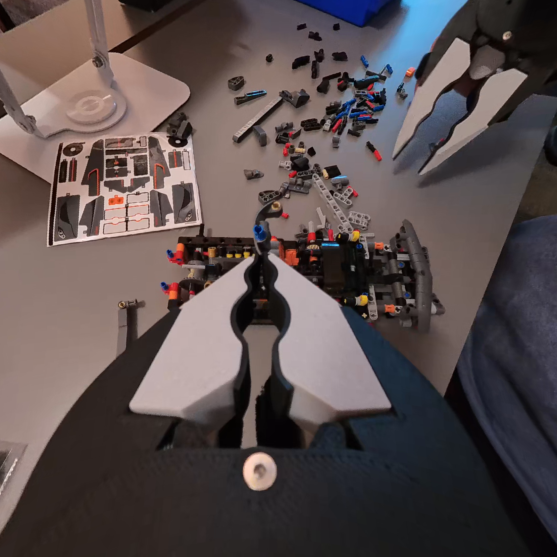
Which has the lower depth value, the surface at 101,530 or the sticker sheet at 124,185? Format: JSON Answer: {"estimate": "surface at 101,530"}
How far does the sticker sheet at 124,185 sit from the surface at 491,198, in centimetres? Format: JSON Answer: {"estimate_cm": 43.4}
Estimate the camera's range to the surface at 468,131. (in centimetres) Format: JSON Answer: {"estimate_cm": 27.5}
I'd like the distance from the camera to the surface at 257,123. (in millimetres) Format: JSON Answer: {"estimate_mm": 364}
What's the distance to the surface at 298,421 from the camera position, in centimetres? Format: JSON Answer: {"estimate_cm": 7.3}
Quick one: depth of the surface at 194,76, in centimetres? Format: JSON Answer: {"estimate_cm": 39.3}
